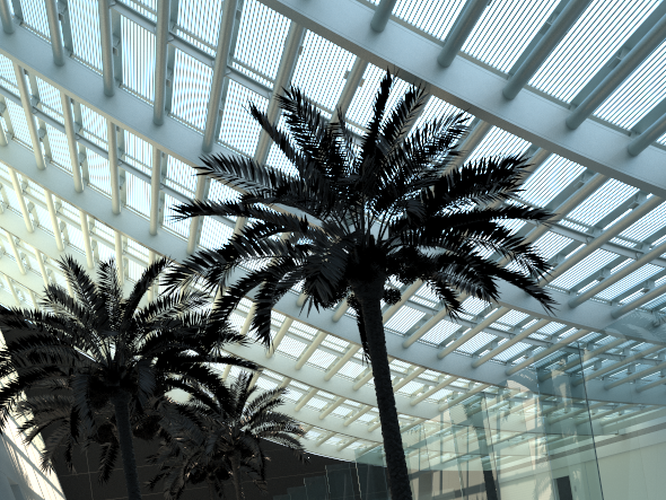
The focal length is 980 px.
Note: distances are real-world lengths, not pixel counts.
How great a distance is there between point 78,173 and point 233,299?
11278mm

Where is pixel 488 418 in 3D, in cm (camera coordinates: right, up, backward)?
(197, -210, -1240)

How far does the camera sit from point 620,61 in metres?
12.6

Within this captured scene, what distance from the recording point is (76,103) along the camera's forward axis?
70.2 ft

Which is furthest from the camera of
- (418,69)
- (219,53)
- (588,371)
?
(219,53)

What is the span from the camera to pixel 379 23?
44.4 ft

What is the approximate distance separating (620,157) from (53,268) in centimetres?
2363

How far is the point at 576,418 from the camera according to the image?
961 centimetres

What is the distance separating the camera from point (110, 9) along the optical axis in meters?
16.7

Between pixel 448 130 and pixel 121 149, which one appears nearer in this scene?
pixel 448 130

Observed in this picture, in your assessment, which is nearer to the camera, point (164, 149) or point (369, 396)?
point (164, 149)

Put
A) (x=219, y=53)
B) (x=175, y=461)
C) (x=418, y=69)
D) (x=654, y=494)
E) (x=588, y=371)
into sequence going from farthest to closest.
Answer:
(x=175, y=461)
(x=219, y=53)
(x=418, y=69)
(x=588, y=371)
(x=654, y=494)

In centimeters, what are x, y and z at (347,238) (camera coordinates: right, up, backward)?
(17, 12, -1195)

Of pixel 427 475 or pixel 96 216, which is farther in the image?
pixel 96 216

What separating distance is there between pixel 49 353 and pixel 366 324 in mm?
6466

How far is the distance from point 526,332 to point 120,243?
1114 cm

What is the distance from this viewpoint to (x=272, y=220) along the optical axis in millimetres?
13029

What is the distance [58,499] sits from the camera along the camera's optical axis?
33.9 m

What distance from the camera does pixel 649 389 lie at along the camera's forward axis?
8503 mm

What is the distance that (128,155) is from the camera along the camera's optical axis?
73.2ft

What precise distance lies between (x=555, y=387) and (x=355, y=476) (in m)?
11.0

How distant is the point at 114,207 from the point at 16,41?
588cm

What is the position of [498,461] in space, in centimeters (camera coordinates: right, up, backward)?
(207, -260, -1212)
